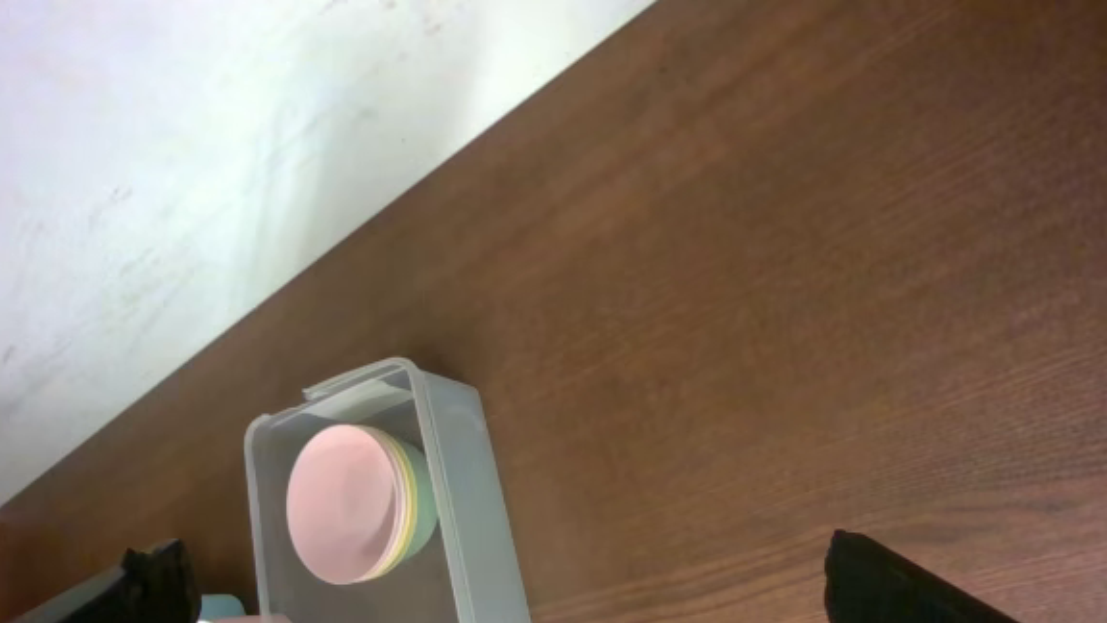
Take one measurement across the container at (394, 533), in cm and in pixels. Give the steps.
True size ≈ 20.3 cm
Edge pixels: (254, 552), (506, 519)
Apparent size = sqrt((506 - 254)^2 + (552 - 519)^2) = 254 px
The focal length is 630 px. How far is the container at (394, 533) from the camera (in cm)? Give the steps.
Distance from the camera = focal length * true size / apparent size = 630 * 20.3 / 254 = 50.4 cm
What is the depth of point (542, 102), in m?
0.53
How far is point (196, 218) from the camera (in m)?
0.54
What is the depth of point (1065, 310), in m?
0.33
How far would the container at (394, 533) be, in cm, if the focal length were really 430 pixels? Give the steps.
Distance from the camera = focal length * true size / apparent size = 430 * 20.3 / 254 = 34.4 cm
